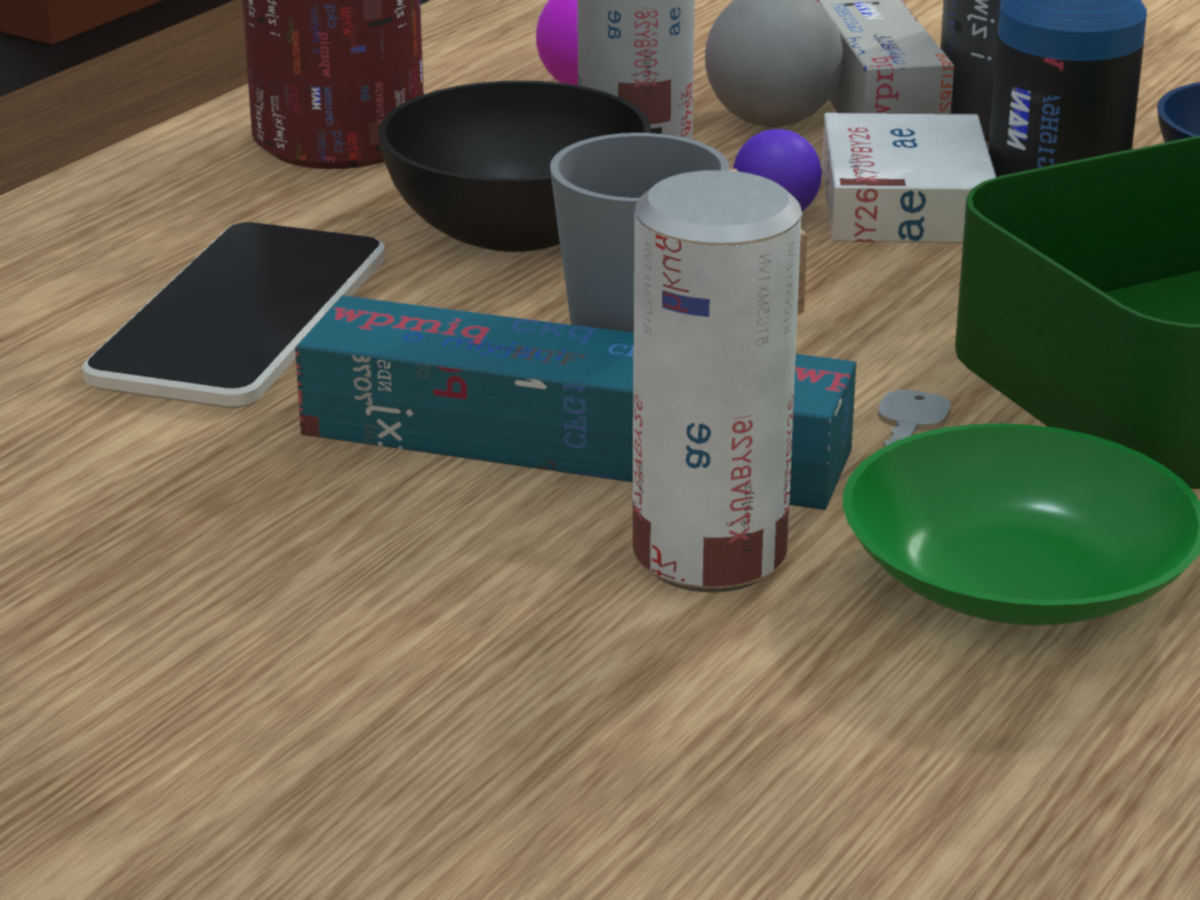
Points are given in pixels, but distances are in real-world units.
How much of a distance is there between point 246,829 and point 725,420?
7.95 inches

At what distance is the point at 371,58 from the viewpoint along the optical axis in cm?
113.1

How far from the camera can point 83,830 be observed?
28.24 inches

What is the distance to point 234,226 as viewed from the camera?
1.079 metres

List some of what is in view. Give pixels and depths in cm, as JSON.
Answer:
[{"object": "ball", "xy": [783, 163], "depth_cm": 108.0}, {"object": "key", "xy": [912, 412], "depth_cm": 93.8}]

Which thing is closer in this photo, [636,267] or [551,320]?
[636,267]

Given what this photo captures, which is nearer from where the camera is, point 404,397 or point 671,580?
point 671,580

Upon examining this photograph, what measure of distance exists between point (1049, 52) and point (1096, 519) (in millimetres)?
283

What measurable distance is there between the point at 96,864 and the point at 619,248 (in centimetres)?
31.8

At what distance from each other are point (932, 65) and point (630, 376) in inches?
13.62

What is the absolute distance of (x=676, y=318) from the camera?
78.1cm

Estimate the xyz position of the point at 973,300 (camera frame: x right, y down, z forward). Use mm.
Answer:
(145, -58, 962)

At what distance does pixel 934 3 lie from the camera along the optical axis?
53.84 inches

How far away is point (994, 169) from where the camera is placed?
3.640ft

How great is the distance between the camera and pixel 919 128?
3.709ft

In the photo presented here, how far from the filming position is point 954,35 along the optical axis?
1.173 meters

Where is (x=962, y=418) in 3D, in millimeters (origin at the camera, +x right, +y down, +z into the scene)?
(138, -12, 940)

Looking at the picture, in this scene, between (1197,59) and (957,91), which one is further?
(1197,59)
